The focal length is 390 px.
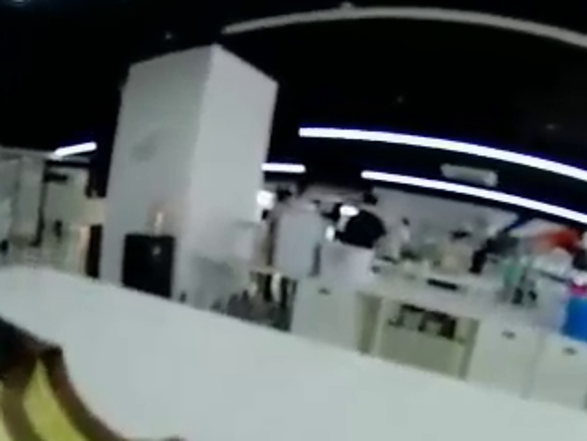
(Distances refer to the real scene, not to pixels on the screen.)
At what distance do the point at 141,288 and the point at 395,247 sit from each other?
374.2cm

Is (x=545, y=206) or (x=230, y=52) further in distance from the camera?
(x=545, y=206)

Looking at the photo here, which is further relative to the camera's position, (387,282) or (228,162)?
(228,162)

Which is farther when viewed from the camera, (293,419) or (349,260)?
(349,260)

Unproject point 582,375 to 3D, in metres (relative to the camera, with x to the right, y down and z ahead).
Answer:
(1.705, 0.772, 1.679)

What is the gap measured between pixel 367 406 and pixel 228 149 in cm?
279.5

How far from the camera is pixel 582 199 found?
534.5 centimetres

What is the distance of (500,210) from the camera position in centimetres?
616.5

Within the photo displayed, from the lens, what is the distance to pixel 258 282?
3152mm

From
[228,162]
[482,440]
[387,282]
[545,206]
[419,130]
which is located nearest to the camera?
[482,440]

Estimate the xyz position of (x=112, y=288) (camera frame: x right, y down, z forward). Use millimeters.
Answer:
(-705, 235, 1381)

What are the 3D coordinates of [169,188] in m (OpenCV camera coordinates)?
(-0.943, -0.278, 2.901)

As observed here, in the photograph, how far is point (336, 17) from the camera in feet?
8.180

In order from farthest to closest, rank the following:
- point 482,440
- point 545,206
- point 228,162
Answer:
point 545,206 → point 228,162 → point 482,440

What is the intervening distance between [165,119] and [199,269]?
1.258 meters

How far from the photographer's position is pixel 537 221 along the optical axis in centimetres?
587.3

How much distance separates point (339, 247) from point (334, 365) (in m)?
1.616

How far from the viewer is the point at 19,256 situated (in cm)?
497.0

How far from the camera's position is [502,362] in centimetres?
191.1

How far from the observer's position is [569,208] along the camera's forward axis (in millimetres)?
5574

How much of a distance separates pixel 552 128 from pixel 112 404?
4.514 metres

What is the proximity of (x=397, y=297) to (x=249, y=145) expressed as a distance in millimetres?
1902

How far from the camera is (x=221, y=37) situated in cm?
300.3
